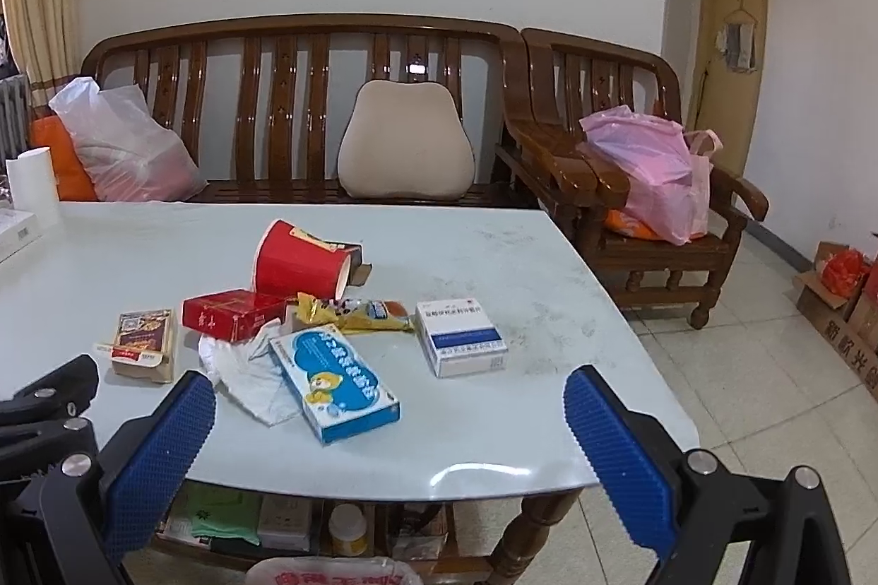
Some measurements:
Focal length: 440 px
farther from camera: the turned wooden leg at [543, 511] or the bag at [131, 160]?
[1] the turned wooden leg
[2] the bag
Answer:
2
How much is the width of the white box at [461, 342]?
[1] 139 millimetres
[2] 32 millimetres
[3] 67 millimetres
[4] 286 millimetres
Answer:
3
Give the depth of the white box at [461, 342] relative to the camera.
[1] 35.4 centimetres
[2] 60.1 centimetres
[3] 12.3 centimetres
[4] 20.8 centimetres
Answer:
1
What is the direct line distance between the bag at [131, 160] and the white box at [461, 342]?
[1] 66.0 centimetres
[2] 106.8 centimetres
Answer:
2
